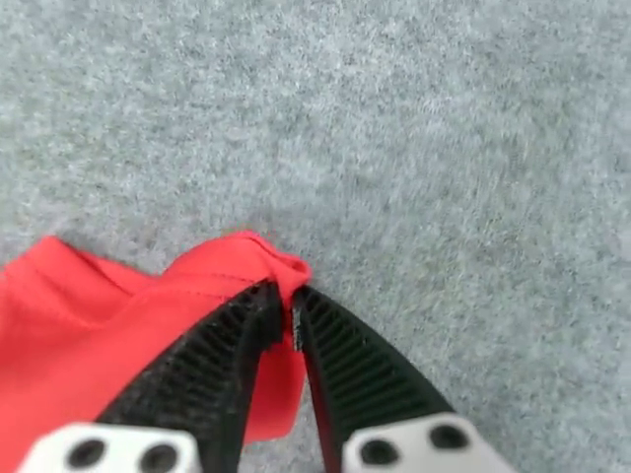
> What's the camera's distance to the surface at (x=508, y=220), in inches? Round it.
7 in
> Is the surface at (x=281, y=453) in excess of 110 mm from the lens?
yes
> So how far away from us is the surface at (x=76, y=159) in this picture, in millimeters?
153 mm
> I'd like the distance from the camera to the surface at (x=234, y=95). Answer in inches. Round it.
6 in
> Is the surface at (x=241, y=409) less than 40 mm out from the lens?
no
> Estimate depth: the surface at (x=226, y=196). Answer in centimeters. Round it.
16 cm
